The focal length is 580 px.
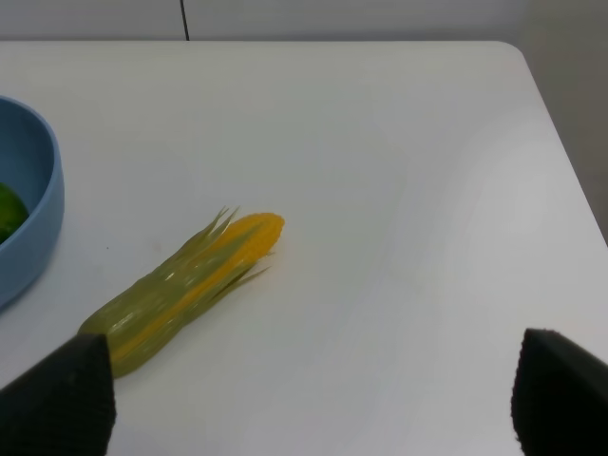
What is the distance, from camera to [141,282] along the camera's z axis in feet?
1.39

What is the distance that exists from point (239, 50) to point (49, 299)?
1.207 feet

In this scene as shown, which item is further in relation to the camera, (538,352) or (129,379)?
(129,379)

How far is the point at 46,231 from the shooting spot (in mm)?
403

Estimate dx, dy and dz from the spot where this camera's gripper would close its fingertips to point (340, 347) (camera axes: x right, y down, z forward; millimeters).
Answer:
(23, 58, 311)

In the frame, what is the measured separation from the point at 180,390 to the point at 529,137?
419 mm

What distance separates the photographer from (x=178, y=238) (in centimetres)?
49.4

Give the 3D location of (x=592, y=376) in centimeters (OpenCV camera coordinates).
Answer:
(4.8, 2.5, 9.7)

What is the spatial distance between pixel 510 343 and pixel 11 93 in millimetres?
546

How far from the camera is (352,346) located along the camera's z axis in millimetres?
432

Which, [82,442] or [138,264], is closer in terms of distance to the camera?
[82,442]

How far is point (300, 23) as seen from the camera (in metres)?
0.69

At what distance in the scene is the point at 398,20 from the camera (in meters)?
0.69

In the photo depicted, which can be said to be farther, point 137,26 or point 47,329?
point 137,26

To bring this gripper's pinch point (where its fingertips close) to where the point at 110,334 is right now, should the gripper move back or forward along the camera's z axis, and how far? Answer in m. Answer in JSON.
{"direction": "forward", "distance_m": 0.269}

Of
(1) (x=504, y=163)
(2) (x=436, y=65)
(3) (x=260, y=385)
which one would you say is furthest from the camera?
(2) (x=436, y=65)

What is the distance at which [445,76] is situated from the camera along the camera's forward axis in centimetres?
65.7

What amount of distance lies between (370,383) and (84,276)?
0.787ft

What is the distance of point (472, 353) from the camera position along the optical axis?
16.94 inches

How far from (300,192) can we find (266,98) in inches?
5.67

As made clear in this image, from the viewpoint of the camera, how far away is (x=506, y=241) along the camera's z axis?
50.1cm

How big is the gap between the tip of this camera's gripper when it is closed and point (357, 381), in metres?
0.31

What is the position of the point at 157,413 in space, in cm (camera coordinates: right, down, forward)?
(-10.1, 12.5, 39.5)

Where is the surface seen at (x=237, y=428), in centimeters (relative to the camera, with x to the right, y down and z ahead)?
(-4.6, 13.4, 38.9)

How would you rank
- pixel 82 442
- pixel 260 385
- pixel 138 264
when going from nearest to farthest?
pixel 82 442, pixel 260 385, pixel 138 264

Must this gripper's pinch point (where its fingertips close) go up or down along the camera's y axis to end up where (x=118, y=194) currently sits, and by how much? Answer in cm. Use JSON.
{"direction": "up", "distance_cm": 6.1}

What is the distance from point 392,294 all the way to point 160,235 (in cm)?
20.2
